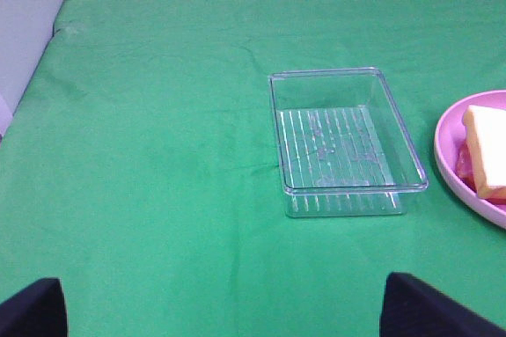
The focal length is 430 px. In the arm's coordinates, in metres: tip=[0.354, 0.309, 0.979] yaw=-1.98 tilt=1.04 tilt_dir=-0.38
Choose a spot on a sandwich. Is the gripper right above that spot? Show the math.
Sandwich: pixel (487, 152)
Going straight down, the gripper lands: below the image
Error right in the image ~ 0.255 m
Error up in the image ~ 0.247 m
Image right, in the arm's axes = (cos(yaw), sin(yaw)) = (cos(-1.98), sin(-1.98)) = (-0.398, -0.917)
Image up, in the arm's axes = (-sin(yaw), cos(yaw)) = (0.917, -0.398)
Move = error right * image right + error up * image up = 0.255 * (-0.398, -0.917) + 0.247 * (0.917, -0.398) = (0.125, -0.332) m
Goal = tip + move = (0.354, 0.309) + (0.125, -0.332) = (0.479, -0.023) m
Distance to move = sqrt(0.125**2 + (-0.332)**2) = 0.355 m
Lined up (within 0.02 m)? 0.355 >= 0.02, so no
